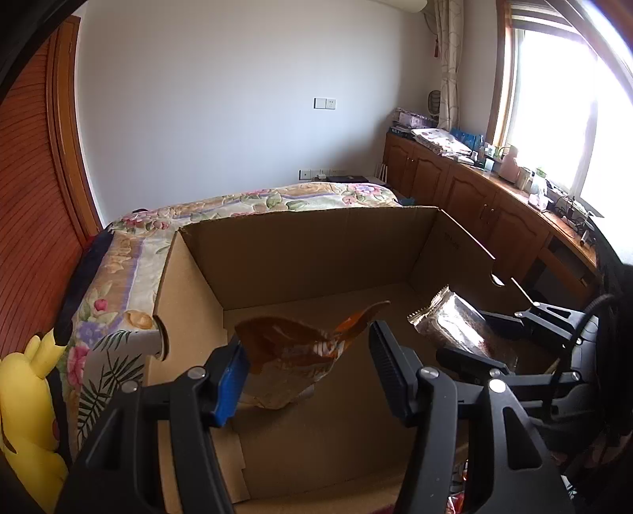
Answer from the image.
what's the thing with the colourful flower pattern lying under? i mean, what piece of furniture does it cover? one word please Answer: bed
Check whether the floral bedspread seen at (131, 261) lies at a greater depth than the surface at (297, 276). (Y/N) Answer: Y
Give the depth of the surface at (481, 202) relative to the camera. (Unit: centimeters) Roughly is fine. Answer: Depth: 113 cm.
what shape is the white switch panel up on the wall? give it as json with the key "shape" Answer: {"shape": "rectangular"}
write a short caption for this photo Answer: gripper view of a bedroom workspace
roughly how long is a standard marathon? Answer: a marathon is about 42.2 kilometres, or 26.2 miles.
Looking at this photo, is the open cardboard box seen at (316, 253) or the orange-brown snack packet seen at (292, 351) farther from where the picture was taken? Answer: The more distant is the open cardboard box.
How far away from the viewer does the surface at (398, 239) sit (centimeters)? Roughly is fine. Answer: I'd estimate 29 cm.
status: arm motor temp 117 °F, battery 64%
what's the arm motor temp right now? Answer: the arm motor temp is 117 °F.
